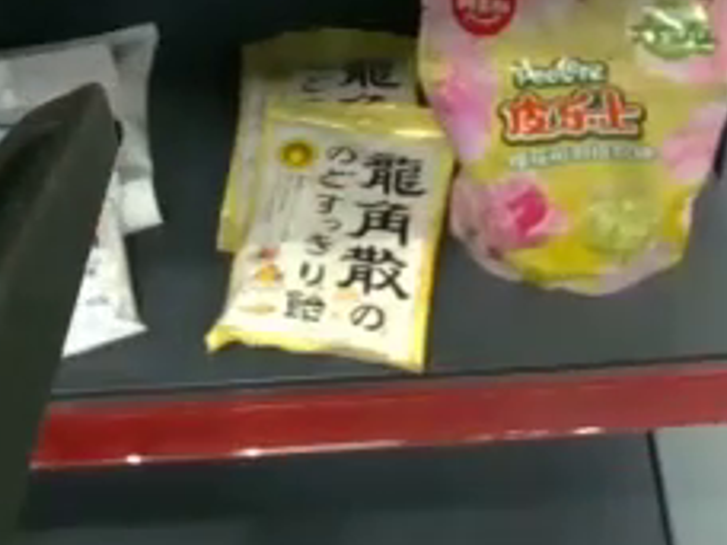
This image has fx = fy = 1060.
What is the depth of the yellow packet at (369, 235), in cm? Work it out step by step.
Actual size: about 12.1 cm
Edges: (252, 218), (438, 246)
Size in pixels = sqrt((438 - 252)^2 + (246 - 218)^2) = 188 px
Depth = focal length * actual size / size in pixels = 1060 * 12.1 / 188 = 68.2 cm
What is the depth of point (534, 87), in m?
0.582
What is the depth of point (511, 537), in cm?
97.7
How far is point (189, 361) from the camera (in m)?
0.645
